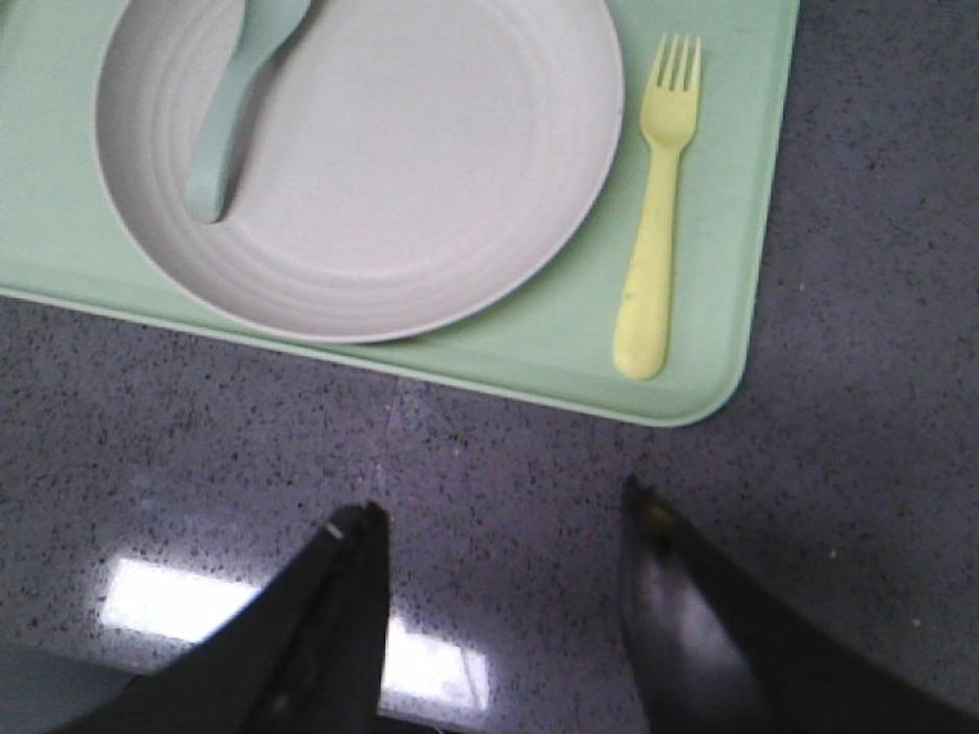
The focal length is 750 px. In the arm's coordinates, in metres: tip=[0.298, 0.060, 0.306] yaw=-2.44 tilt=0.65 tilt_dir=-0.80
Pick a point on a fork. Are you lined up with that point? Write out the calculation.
Fork: at (667, 118)
Going straight down, the gripper lands at: (528, 565)
Error right in the picture ~ 0.069 m
Error up in the picture ~ 0.193 m
Picture right, in the arm's axes = (cos(yaw), sin(yaw)) = (cos(-2.44), sin(-2.44)) = (-0.764, -0.645)
Picture up, in the arm's axes = (-sin(yaw), cos(yaw)) = (0.645, -0.764)
Move = error right * picture right + error up * picture up = 0.069 * (-0.764, -0.645) + 0.193 * (0.645, -0.764) = (0.072, -0.192) m
Goal = tip + move = (0.298, 0.060) + (0.072, -0.192) = (0.370, -0.132) m
Length of the move = sqrt(0.072**2 + (-0.192)**2) = 0.205 m
Lined up (within 0.02 m)? 0.205 >= 0.02, so no
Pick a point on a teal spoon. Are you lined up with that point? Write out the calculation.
Teal spoon: at (216, 149)
Going straight down, the gripper lands at: (528, 565)
Error right in the picture ~ -0.132 m
Error up in the picture ~ 0.180 m
Picture right, in the arm's axes = (cos(yaw), sin(yaw)) = (cos(-2.44), sin(-2.44)) = (-0.764, -0.645)
Picture up, in the arm's axes = (-sin(yaw), cos(yaw)) = (0.645, -0.764)
Move = error right * picture right + error up * picture up = -0.132 * (-0.764, -0.645) + 0.180 * (0.645, -0.764) = (0.217, -0.052) m
Goal = tip + move = (0.298, 0.060) + (0.217, -0.052) = (0.515, 0.008) m
Length of the move = sqrt(0.217**2 + (-0.052)**2) = 0.223 m
Lined up (within 0.02 m)? 0.223 >= 0.02, so no
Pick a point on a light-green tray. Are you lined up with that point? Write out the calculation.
Light-green tray: at (539, 347)
Going straight down, the gripper lands at: (528, 565)
Error right in the picture ~ 0.007 m
Error up in the picture ~ 0.089 m
Picture right, in the arm's axes = (cos(yaw), sin(yaw)) = (cos(-2.44), sin(-2.44)) = (-0.764, -0.645)
Picture up, in the arm's axes = (-sin(yaw), cos(yaw)) = (0.645, -0.764)
Move = error right * picture right + error up * picture up = 0.007 * (-0.764, -0.645) + 0.089 * (0.645, -0.764) = (0.052, -0.073) m
Goal = tip + move = (0.298, 0.060) + (0.052, -0.073) = (0.350, -0.013) m
Length of the move = sqrt(0.052**2 + (-0.073)**2) = 0.090 m
Lined up (within 0.02 m)? 0.090 >= 0.02, so no
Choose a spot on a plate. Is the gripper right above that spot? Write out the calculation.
Plate: at (430, 141)
Going straight down, the gripper lands at: (528, 565)
Error right in the picture ~ -0.039 m
Error up in the picture ~ 0.188 m
Picture right, in the arm's axes = (cos(yaw), sin(yaw)) = (cos(-2.44), sin(-2.44)) = (-0.764, -0.645)
Picture up, in the arm's axes = (-sin(yaw), cos(yaw)) = (0.645, -0.764)
Move = error right * picture right + error up * picture up = -0.039 * (-0.764, -0.645) + 0.188 * (0.645, -0.764) = (0.151, -0.118) m
Goal = tip + move = (0.298, 0.060) + (0.151, -0.118) = (0.449, -0.058) m
Length of the move = sqrt(0.151**2 + (-0.118)**2) = 0.192 m
Lined up (within 0.02 m)? 0.192 >= 0.02, so no
